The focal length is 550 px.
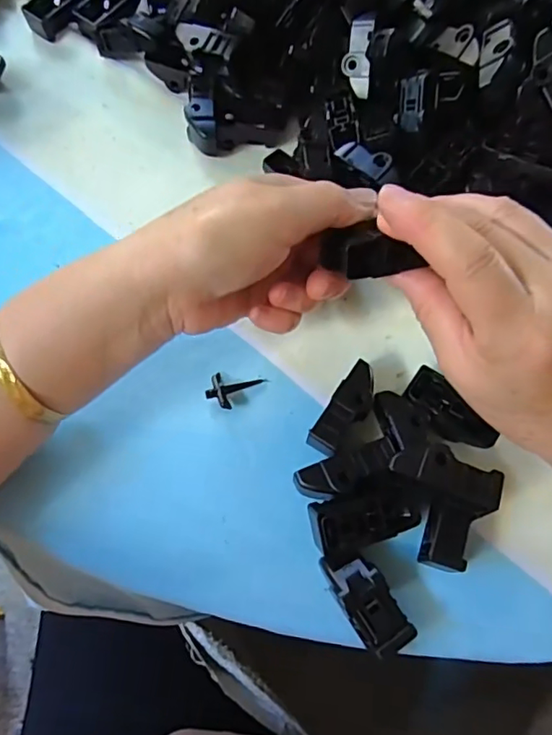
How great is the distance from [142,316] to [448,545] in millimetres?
167

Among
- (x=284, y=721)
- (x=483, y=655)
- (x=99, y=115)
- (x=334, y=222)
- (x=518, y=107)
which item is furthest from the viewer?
(x=284, y=721)

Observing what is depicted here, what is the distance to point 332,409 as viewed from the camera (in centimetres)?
27.1

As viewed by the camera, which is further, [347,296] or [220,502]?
[347,296]

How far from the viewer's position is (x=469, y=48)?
301 mm

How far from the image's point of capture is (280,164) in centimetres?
32.6

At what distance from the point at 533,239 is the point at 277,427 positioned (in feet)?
0.49

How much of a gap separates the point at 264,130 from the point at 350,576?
27.6 centimetres

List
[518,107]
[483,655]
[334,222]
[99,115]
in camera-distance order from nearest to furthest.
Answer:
[334,222]
[483,655]
[518,107]
[99,115]

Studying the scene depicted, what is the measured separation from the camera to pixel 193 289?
0.22 meters

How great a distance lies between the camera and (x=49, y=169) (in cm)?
34.3

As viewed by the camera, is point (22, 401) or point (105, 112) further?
point (105, 112)

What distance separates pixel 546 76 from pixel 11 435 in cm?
31.3

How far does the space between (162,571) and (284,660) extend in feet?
1.40

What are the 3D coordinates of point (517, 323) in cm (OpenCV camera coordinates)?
(8.1, -1.5, 18.6)

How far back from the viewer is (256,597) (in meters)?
0.26

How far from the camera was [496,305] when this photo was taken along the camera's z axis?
185 millimetres

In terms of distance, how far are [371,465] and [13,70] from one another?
34.7 cm

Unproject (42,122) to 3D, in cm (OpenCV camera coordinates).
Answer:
(-15.0, -15.8, 35.7)

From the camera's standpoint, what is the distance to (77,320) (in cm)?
21.7

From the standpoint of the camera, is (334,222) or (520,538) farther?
(520,538)

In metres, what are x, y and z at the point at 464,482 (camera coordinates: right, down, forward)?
(0.081, 0.049, 0.237)

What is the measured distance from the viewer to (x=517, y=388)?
0.20 metres
